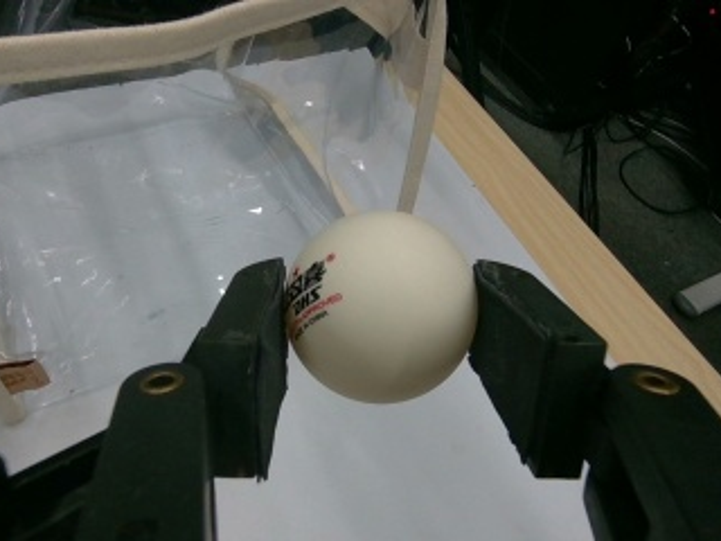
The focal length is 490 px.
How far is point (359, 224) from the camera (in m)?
0.091
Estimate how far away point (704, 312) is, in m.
1.223
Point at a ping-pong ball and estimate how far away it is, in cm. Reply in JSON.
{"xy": [381, 287], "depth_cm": 8.1}
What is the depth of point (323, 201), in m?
0.387
